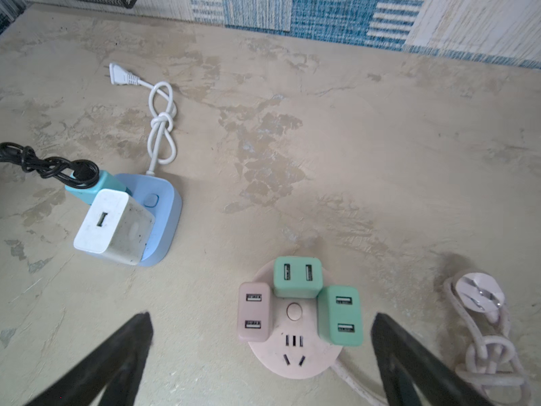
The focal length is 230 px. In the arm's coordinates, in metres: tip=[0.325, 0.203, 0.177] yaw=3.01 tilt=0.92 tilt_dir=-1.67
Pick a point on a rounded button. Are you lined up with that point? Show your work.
Rounded button: at (295, 312)
Where the gripper would land if it went straight down: (267, 327)
Gap right in the image ≈ 0.026 m
Gap up in the image ≈ 0.011 m
Image right, in the arm's axes = (cos(yaw), sin(yaw)) = (cos(3.01), sin(3.01)) = (-0.991, 0.131)
Image up, in the arm's axes = (-sin(yaw), cos(yaw)) = (-0.131, -0.991)
Move = gap right × image right + gap up × image up = 0.026 × (-0.991, 0.131) + 0.011 × (-0.131, -0.991) = (-0.027, -0.007) m
New position = tip + move = (0.325, 0.203) + (-0.027, -0.007) = (0.298, 0.196) m
Length of the move = √((-0.027)² + (-0.007)²) = 0.028 m
Lined up (within 0.02 m)? 0.028 ≥ 0.02, so no
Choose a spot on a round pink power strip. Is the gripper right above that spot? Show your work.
Round pink power strip: at (295, 354)
Where the gripper would land if it went straight down: (267, 327)
Gap right in the image ≈ 0.024 m
Gap up in the image ≈ -0.021 m
Image right, in the arm's axes = (cos(yaw), sin(yaw)) = (cos(3.01), sin(3.01)) = (-0.991, 0.131)
Image up, in the arm's axes = (-sin(yaw), cos(yaw)) = (-0.131, -0.991)
Move = gap right × image right + gap up × image up = 0.024 × (-0.991, 0.131) + (-0.021) × (-0.131, -0.991) = (-0.021, 0.024) m
New position = tip + move = (0.325, 0.203) + (-0.021, 0.024) = (0.304, 0.227) m
Length of the move = √((-0.021)² + 0.024²) = 0.032 m
Lined up (within 0.02 m)? 0.032 ≥ 0.02, so no
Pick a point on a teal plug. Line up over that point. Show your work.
Teal plug: at (338, 299)
Where the gripper would land if it went straight down: (267, 327)
Gap right in the image ≈ 0.056 m
Gap up in the image ≈ 0.019 m
Image right, in the arm's axes = (cos(yaw), sin(yaw)) = (cos(3.01), sin(3.01)) = (-0.991, 0.131)
Image up, in the arm's axes = (-sin(yaw), cos(yaw)) = (-0.131, -0.991)
Move = gap right × image right + gap up × image up = 0.056 × (-0.991, 0.131) + 0.019 × (-0.131, -0.991) = (-0.058, -0.011) m
New position = tip + move = (0.325, 0.203) + (-0.058, -0.011) = (0.267, 0.192) m
Length of the move = √((-0.058)² + (-0.011)²) = 0.059 m
Lined up before moving (within 0.02 m)? 0.059 ≥ 0.02, so no
